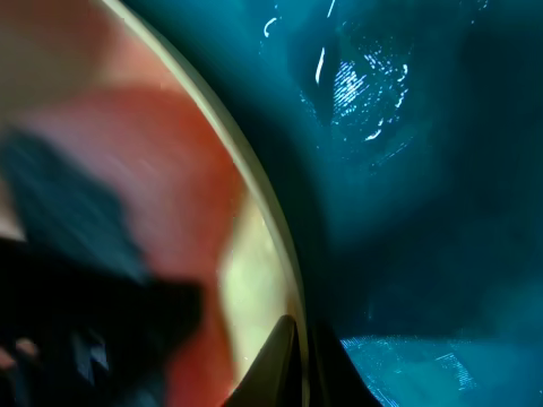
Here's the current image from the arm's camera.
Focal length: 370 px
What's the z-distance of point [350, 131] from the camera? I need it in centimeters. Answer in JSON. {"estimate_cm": 8.0}
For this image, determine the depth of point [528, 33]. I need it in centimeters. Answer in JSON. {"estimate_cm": 6.2}
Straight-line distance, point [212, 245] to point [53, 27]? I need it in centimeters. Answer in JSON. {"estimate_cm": 6.6}
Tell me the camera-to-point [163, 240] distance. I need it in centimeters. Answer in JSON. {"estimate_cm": 10.6}
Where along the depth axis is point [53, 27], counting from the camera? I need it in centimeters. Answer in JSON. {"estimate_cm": 9.4}
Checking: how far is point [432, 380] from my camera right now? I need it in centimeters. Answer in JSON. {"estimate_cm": 9.5}
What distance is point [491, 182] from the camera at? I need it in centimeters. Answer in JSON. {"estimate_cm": 7.3}
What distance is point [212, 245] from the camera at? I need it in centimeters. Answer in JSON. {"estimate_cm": 10.0}
